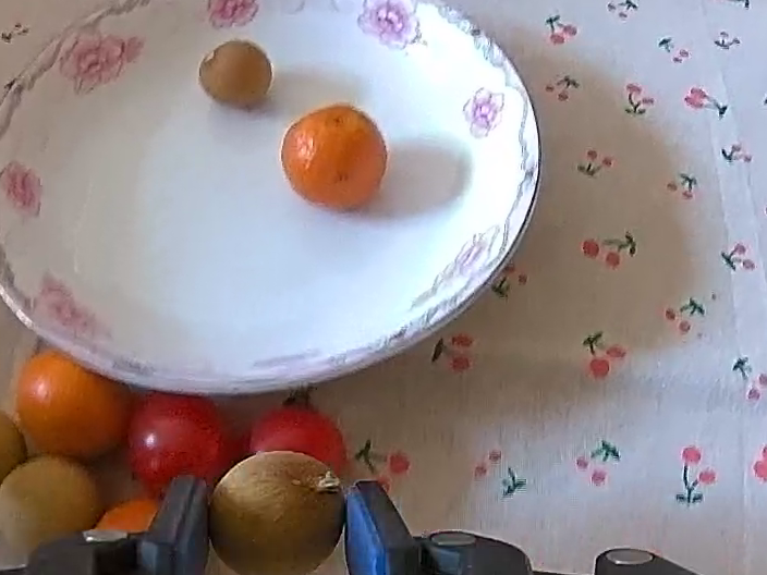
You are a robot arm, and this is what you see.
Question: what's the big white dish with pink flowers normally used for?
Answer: serving or holding food

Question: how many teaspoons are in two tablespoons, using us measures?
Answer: there are 6 teaspoons in two tablespoons.

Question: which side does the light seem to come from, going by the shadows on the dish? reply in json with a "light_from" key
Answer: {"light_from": "left"}

Question: Quick check: width of the small brown fruit at [235, 74]? (in m) Just the number.
Answer: 0.026

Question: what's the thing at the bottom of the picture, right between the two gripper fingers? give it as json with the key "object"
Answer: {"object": "round brown fruit"}

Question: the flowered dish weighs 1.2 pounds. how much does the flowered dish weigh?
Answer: the flowered dish weighs 1.2 pounds.

